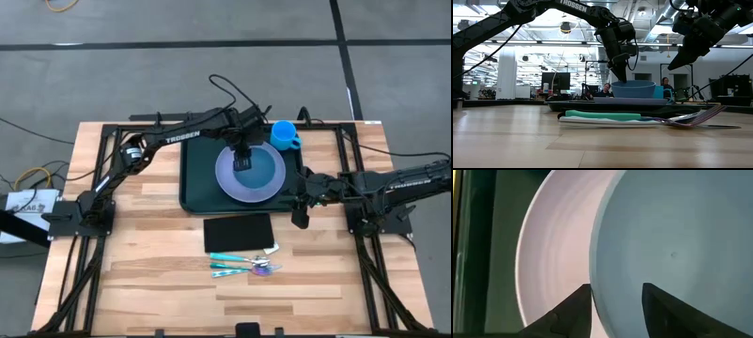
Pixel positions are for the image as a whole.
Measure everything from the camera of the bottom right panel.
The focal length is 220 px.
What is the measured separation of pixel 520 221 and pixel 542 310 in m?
0.08

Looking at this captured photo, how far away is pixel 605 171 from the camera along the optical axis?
172 mm

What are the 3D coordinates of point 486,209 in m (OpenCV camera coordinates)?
(-0.104, -0.040, 0.192)

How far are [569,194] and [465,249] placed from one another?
10.5cm

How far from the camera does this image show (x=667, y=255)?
155 mm

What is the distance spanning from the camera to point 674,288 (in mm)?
153

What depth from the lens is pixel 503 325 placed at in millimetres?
189

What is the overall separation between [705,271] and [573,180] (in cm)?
12.0

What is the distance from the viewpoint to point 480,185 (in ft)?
0.63

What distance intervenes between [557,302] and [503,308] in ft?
0.19

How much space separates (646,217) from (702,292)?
0.07m

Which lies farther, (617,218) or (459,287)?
(459,287)

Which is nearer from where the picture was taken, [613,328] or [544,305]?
[613,328]

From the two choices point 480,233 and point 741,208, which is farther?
point 480,233

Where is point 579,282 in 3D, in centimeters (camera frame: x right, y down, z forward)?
(-1.9, 2.2, 17.1)

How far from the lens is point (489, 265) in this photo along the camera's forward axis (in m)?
0.19

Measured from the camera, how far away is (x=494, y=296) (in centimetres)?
19.0

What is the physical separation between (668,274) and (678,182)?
0.203 feet

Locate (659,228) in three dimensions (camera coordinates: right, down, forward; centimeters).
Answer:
(3.9, -1.7, 15.1)

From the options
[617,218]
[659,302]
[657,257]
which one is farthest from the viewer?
[657,257]

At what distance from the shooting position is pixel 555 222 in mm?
169

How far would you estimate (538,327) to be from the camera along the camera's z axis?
62 mm

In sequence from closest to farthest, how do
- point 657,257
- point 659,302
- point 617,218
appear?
point 659,302 → point 617,218 → point 657,257
